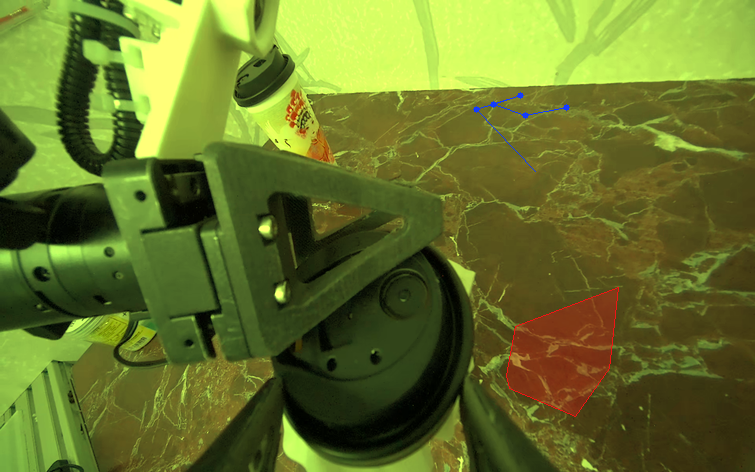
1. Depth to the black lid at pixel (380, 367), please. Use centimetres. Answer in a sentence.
The black lid at pixel (380, 367) has a depth from the camera of 10 centimetres.
